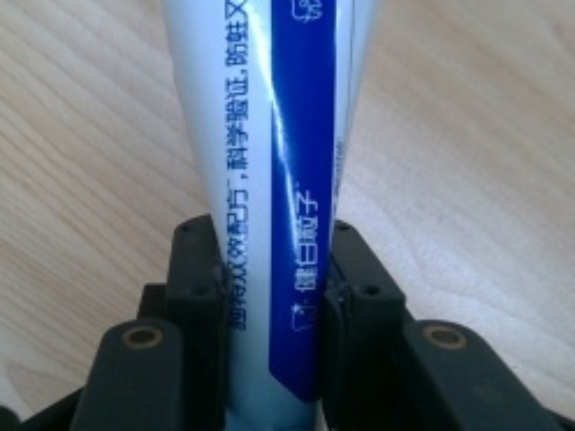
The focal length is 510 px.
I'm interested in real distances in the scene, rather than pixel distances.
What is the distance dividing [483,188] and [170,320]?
6.22 inches

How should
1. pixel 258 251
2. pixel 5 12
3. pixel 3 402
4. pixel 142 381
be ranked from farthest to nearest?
pixel 5 12, pixel 3 402, pixel 258 251, pixel 142 381

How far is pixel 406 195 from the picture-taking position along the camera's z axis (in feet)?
0.652

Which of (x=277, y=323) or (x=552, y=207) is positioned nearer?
(x=277, y=323)

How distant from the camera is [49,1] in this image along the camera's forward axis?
0.197 metres

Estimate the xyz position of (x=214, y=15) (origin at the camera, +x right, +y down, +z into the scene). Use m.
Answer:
(-0.011, -0.031, 0.077)

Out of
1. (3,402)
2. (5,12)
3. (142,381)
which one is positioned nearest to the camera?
(142,381)

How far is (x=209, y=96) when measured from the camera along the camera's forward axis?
0.080m

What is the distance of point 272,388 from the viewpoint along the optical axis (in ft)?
0.266

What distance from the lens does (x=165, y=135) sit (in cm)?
19.4

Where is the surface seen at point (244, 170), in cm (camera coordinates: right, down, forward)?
(-0.7, -0.7, 7.9)

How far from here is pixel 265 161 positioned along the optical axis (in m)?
0.078

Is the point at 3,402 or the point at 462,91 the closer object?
the point at 3,402

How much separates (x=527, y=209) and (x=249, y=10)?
16.0 centimetres

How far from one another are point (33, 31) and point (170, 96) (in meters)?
0.064

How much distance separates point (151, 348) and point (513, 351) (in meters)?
0.165

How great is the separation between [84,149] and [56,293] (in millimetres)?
57

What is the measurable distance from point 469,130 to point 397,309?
0.476 ft

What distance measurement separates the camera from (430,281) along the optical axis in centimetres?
19.5

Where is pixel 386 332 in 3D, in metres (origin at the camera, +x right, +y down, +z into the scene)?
(0.014, 0.018, 0.078)

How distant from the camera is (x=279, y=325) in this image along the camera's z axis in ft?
0.265

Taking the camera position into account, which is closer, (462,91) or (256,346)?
(256,346)

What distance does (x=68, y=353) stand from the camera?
179 millimetres
